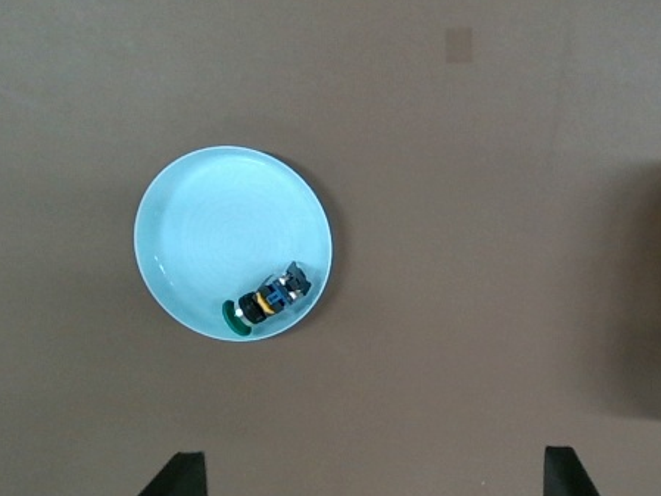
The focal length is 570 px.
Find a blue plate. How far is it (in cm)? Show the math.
Location: (212, 231)
Edge pixels: (134, 244), (331, 244)
Size in pixels = 331 - 134 = 197 px
Actual size ≈ 18.5 cm
Depth = focal length * actual size / size in pixels = 570 * 18.5 / 197 = 53.5 cm
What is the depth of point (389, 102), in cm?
51.3
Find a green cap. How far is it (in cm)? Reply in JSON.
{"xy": [267, 299], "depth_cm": 50.8}
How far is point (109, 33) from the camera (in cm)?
50.8
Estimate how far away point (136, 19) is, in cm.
50.5
